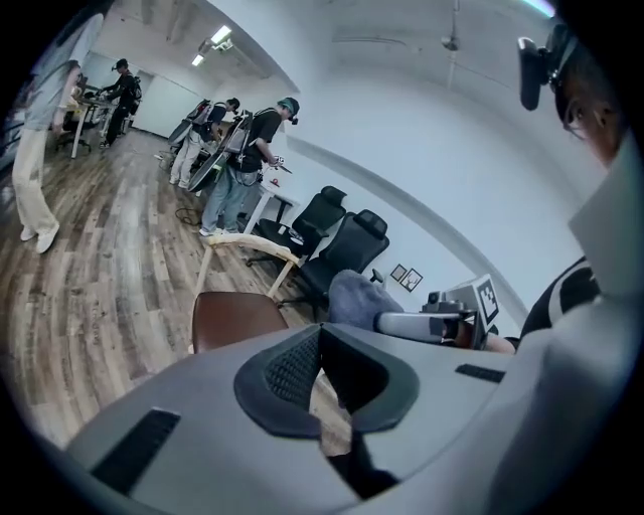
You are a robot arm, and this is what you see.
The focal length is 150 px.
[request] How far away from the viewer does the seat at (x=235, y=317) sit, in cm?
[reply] The depth is 52.5 cm.
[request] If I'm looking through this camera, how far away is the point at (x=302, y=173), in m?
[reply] 1.903 m or so.
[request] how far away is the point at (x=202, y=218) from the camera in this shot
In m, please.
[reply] Roughly 1.337 m from the viewpoint.
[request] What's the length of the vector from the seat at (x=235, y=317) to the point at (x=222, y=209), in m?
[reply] Roughly 1.347 m.
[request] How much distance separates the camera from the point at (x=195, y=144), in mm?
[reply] Roughly 1529 mm from the viewpoint.
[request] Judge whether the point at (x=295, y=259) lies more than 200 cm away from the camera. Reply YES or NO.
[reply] NO
